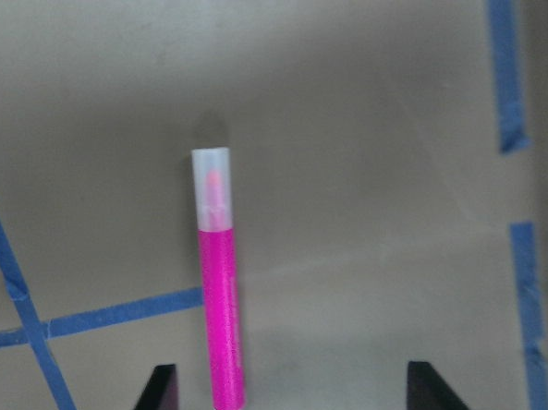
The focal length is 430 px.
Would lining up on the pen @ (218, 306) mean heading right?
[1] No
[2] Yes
1
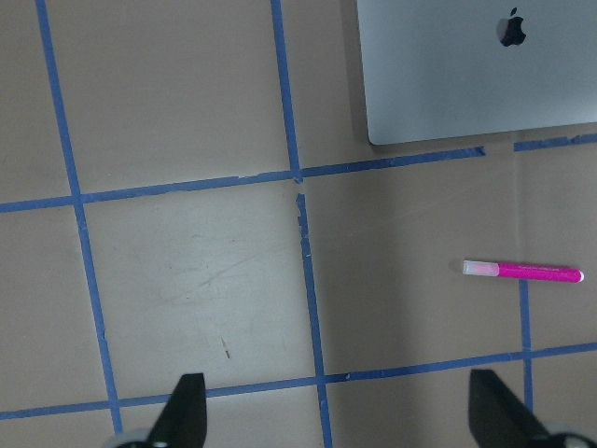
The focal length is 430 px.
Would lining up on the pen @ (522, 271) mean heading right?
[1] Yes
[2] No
1
